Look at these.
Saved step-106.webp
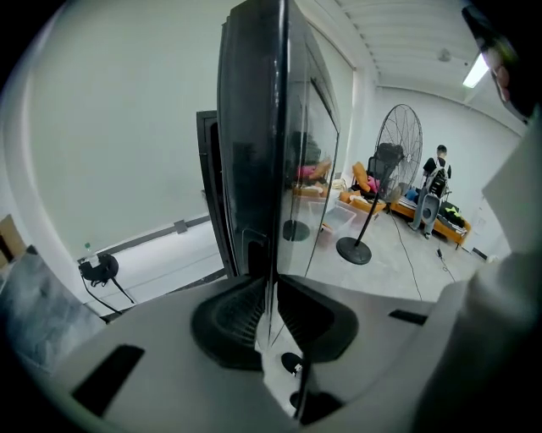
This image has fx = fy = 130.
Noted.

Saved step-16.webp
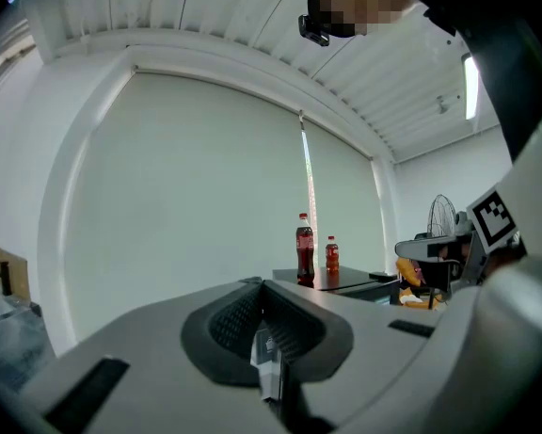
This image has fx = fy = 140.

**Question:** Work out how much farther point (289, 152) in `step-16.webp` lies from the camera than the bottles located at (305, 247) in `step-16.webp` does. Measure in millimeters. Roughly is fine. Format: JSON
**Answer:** {"estimate_mm": 690}

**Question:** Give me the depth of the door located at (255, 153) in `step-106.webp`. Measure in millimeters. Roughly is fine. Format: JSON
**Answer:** {"estimate_mm": 76}

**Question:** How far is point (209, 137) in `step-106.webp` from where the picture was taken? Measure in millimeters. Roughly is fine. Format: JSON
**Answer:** {"estimate_mm": 273}

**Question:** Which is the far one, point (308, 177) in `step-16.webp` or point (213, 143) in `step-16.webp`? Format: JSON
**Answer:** {"estimate": "point (308, 177) in `step-16.webp`"}

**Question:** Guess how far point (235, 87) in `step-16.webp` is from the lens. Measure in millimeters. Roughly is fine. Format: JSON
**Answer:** {"estimate_mm": 952}

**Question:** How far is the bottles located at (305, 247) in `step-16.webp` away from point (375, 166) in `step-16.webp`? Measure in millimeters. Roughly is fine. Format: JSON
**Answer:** {"estimate_mm": 2598}

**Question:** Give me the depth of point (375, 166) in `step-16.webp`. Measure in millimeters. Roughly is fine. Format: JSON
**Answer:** {"estimate_mm": 2118}

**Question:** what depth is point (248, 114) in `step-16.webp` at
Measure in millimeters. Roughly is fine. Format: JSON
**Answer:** {"estimate_mm": 995}

